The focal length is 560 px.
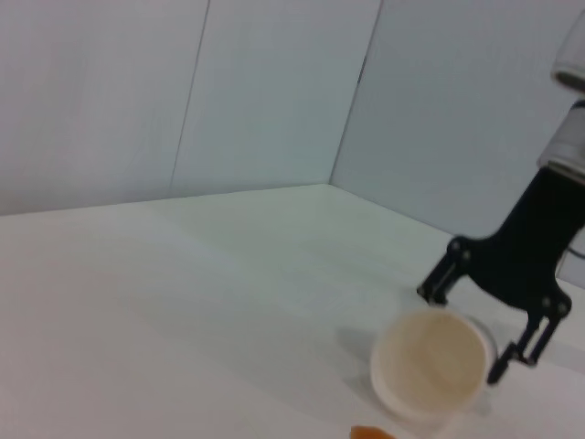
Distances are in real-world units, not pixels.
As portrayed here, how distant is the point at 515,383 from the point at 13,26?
19.27 inches

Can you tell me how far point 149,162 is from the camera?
60.5 centimetres

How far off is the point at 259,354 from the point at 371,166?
1.926ft

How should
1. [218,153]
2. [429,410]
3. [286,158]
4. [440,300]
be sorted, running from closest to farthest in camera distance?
[429,410] < [440,300] < [218,153] < [286,158]

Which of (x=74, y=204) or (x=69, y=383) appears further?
(x=74, y=204)

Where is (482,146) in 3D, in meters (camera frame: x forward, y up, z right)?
(0.827, 0.111, 0.289)

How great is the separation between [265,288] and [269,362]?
0.114m

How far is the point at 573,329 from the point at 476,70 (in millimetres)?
392

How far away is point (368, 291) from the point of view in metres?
0.552

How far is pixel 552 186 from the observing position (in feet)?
1.171

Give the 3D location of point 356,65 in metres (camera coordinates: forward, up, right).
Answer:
(0.876, 0.245, 0.109)

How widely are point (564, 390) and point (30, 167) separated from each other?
1.632 feet

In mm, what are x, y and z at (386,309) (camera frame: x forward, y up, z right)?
(520, -82, 93)

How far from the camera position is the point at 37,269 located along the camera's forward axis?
40.1cm

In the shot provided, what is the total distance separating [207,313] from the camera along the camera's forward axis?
414 mm

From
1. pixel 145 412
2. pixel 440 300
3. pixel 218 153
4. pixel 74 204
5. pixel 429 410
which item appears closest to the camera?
pixel 145 412

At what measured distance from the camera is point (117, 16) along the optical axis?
508 mm

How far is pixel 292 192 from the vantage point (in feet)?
2.725

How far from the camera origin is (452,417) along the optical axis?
1.247ft

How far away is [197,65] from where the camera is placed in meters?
0.608

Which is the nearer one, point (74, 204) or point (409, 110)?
point (74, 204)

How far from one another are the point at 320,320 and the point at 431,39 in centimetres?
55.7

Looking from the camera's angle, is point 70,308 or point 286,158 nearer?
point 70,308
